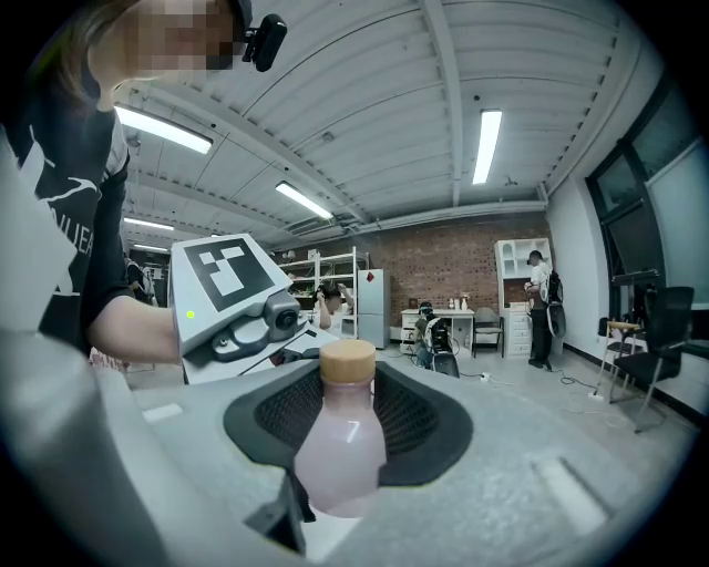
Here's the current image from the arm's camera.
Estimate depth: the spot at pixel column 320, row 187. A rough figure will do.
Roughly 2.4 meters.
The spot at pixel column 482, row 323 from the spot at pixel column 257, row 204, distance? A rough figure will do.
Roughly 4.8 meters.
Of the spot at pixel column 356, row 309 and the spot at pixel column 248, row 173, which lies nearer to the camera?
The spot at pixel column 248, row 173.
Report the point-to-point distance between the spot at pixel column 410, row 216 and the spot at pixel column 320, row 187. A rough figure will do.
Roughly 1.7 meters.
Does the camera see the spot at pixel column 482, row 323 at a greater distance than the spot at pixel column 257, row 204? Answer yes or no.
No.
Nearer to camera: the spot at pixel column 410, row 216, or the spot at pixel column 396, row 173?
The spot at pixel column 396, row 173.
